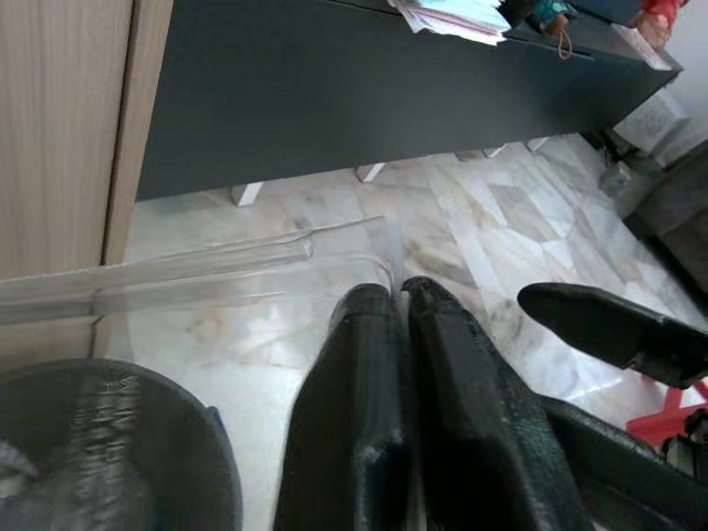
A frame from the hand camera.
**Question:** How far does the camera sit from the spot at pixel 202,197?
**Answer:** 914 millimeters.

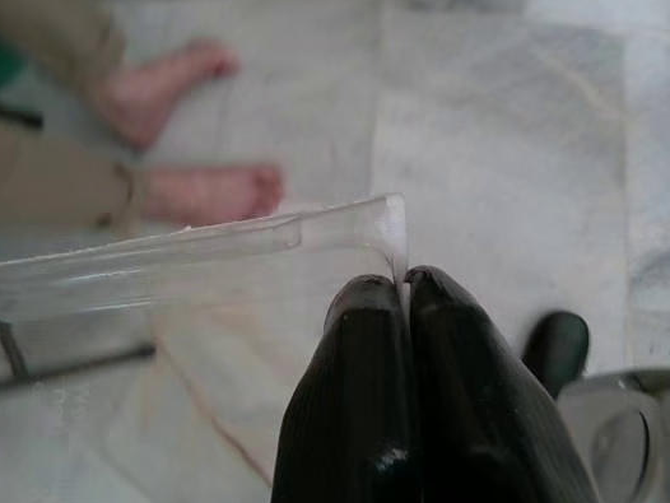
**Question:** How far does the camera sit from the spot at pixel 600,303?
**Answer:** 614 millimeters.

